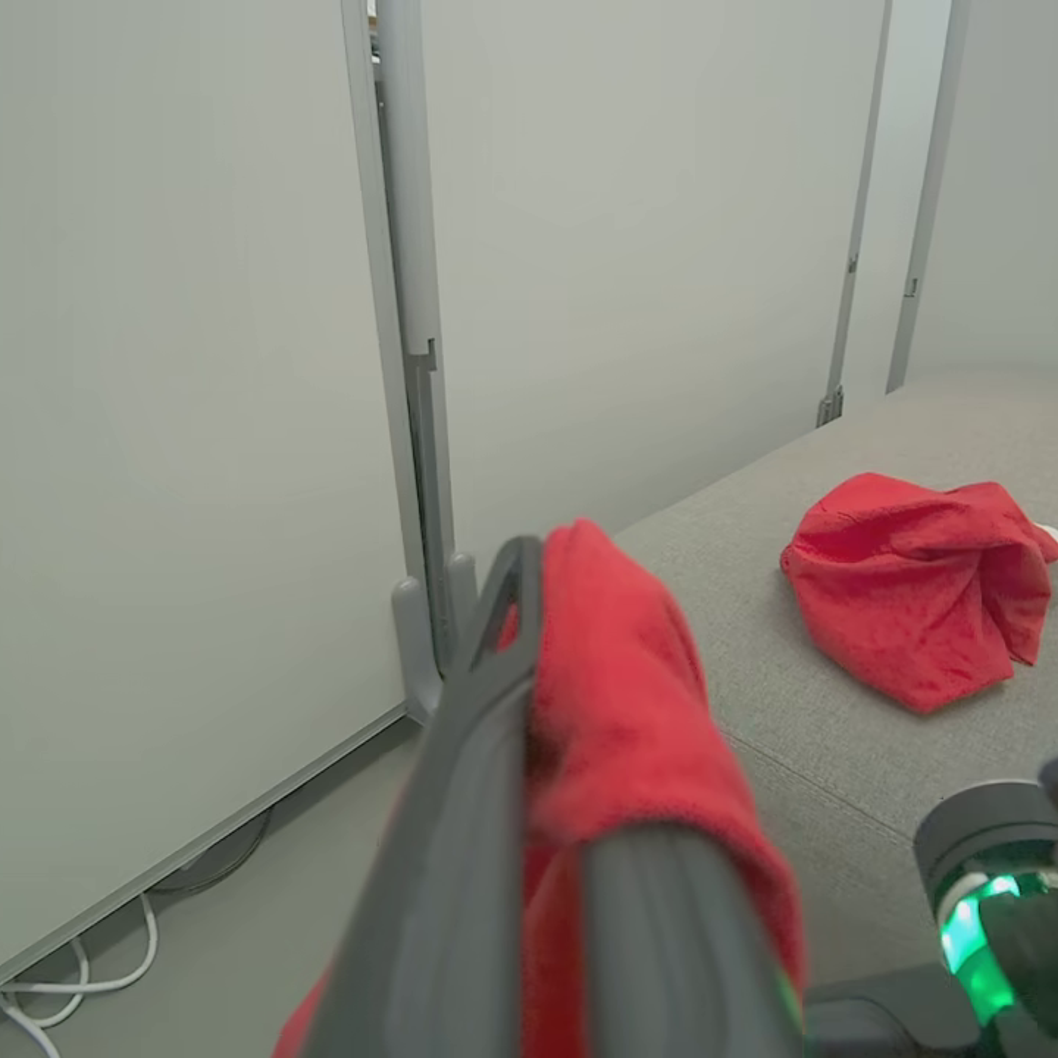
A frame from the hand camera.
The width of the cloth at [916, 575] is 16 cm.
